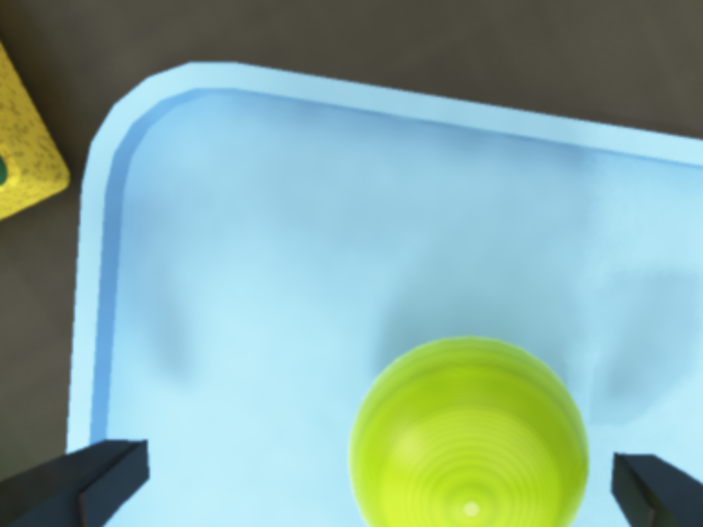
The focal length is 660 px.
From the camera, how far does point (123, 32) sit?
0.141 meters

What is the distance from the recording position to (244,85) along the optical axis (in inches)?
5.05

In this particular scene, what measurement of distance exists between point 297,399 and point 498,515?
0.191 feet

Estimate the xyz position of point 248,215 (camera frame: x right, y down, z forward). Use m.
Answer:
(-0.020, -0.009, 0.138)

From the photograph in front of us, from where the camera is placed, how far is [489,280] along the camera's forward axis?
131mm

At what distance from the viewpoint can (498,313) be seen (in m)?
0.131

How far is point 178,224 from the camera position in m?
0.140

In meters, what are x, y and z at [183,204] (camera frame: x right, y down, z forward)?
(-0.033, -0.011, 0.139)

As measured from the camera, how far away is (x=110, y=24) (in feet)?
0.465

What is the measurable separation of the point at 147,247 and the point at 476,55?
76 millimetres

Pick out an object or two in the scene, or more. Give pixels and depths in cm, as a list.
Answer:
- tray [403, 247]: 13.3 cm
- ball [469, 460]: 9.3 cm

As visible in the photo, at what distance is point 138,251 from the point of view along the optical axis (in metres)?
0.142

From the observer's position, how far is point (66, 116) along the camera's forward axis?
0.475 ft
